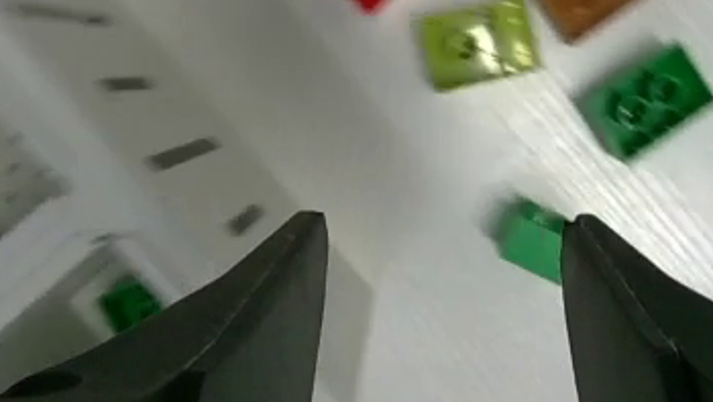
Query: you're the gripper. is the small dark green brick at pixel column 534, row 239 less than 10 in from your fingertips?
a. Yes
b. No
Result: a. Yes
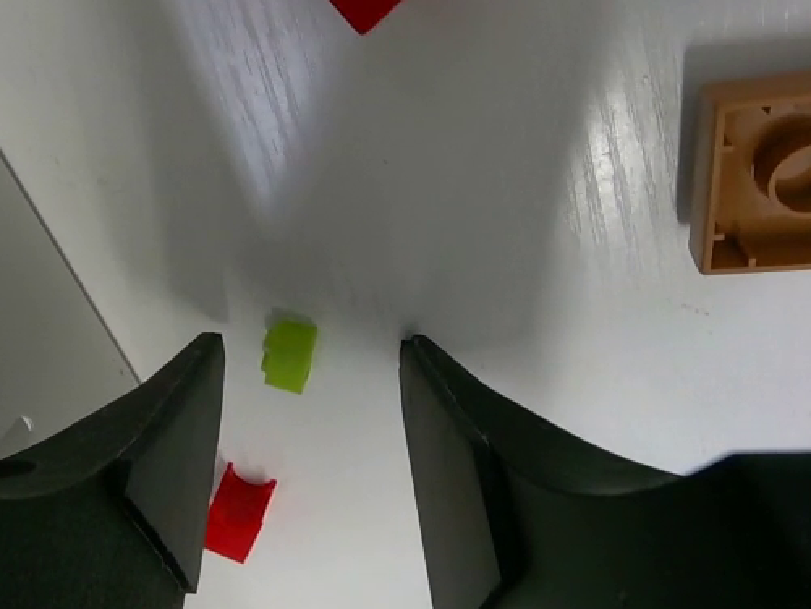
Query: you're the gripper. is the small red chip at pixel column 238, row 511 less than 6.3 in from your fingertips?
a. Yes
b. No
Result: a. Yes
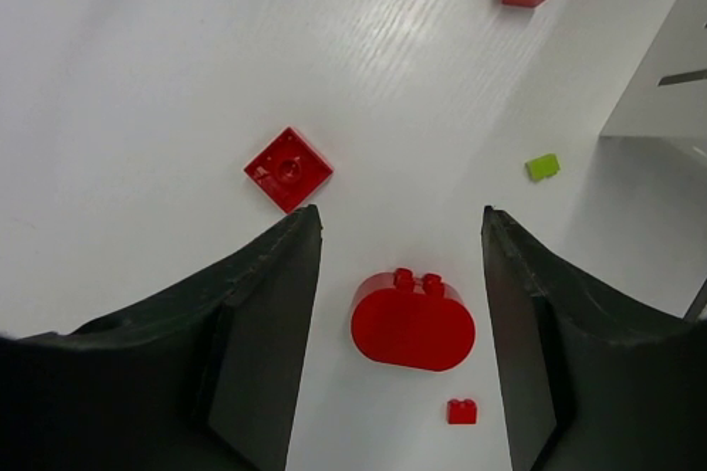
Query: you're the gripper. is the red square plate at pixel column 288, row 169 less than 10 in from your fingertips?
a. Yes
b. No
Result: a. Yes
